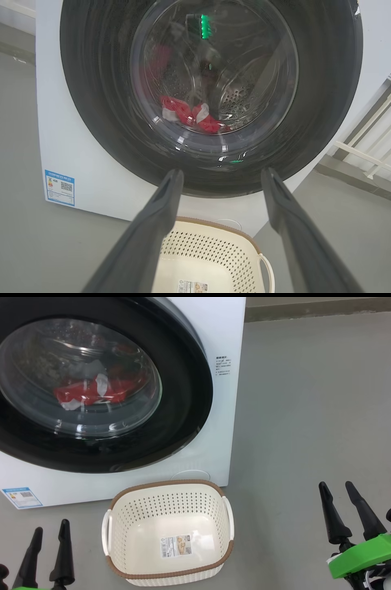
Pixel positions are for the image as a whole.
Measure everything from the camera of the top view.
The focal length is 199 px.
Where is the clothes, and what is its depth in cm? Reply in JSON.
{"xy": [188, 113], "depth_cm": 47.9}
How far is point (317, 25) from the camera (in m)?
0.291
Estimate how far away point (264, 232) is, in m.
0.735
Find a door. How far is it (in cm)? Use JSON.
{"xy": [95, 102], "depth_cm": 34.0}
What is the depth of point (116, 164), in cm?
44.4
